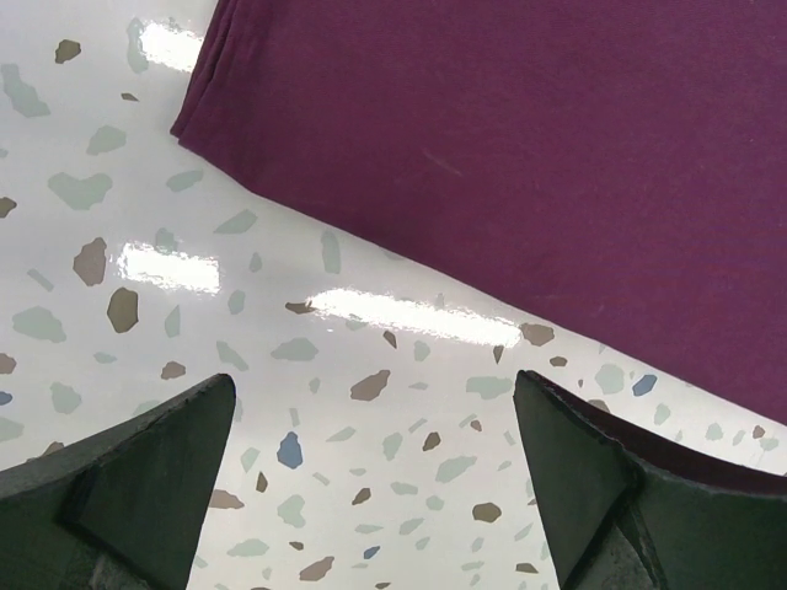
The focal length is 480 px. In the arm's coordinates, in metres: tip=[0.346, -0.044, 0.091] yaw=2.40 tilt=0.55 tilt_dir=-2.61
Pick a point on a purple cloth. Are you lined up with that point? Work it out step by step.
Purple cloth: pixel (578, 156)
Going straight down, the gripper lands at: (351, 299)
Gap right in the image: about 0.105 m
Gap up in the image: about 0.064 m
Image right, in the arm's axes = (cos(yaw), sin(yaw)) = (cos(2.40), sin(2.40)) = (-0.737, 0.675)
Image up, in the arm's axes = (-sin(yaw), cos(yaw)) = (-0.675, -0.737)
Move = gap right * image right + gap up * image up = 0.105 * (-0.737, 0.675) + 0.064 * (-0.675, -0.737) = (-0.121, 0.024) m
Target = tip + move = (0.346, -0.044) + (-0.121, 0.024) = (0.225, -0.020) m
Distance to move = sqrt((-0.121)^2 + 0.024^2) = 0.123 m
Lined up (within 0.02 m)? 0.123 >= 0.02, so no
